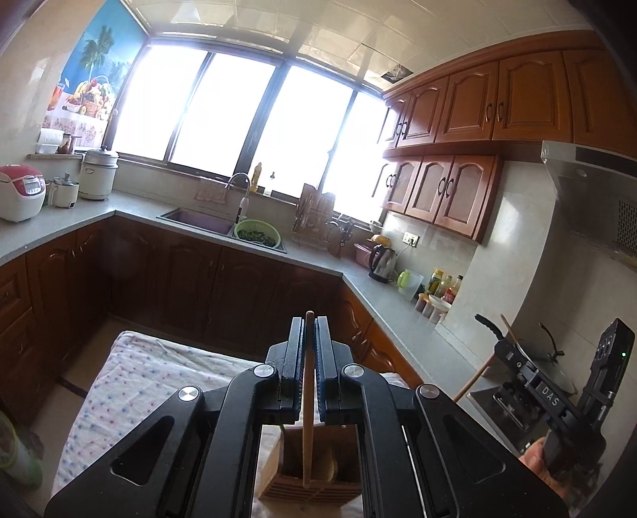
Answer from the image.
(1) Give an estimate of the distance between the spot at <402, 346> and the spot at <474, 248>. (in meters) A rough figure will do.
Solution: 0.8
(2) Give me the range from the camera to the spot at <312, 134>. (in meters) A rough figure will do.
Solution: 1.9
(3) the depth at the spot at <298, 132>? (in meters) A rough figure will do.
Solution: 1.9
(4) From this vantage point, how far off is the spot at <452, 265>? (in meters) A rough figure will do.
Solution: 1.3
